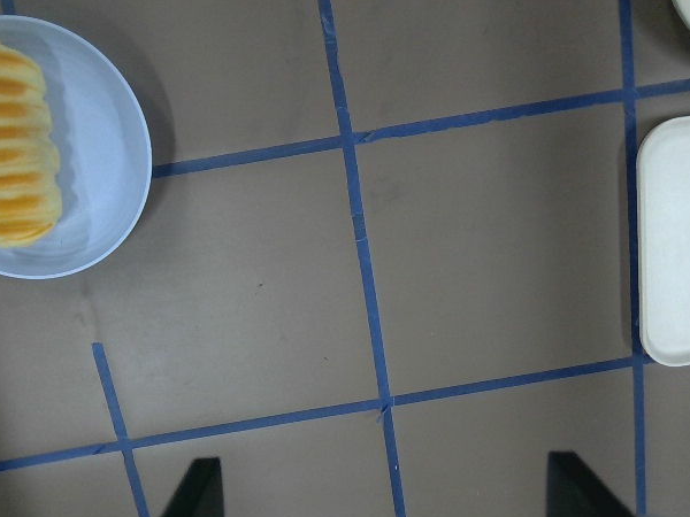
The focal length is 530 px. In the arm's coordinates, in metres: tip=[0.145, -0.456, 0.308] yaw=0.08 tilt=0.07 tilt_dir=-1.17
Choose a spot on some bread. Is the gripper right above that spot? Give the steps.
Bread: at (15, 164)
Where the gripper would land: (348, 283)
Offset right in the image: about -0.248 m
Offset up in the image: about 0.104 m
Image right, in the arm's axes = (cos(yaw), sin(yaw)) = (cos(0.08), sin(0.08)) = (0.997, 0.080)
Image up, in the arm's axes = (-sin(yaw), cos(yaw)) = (-0.080, 0.997)
Move = offset right * image right + offset up * image up = -0.248 * (0.997, 0.080) + 0.104 * (-0.080, 0.997) = (-0.256, 0.084) m
Goal = tip + move = (0.145, -0.456) + (-0.256, 0.084) = (-0.111, -0.372) m
Distance to move = sqrt((-0.256)^2 + 0.084^2) = 0.269 m
Lined up (within 0.02 m)? 0.269 >= 0.02, so no
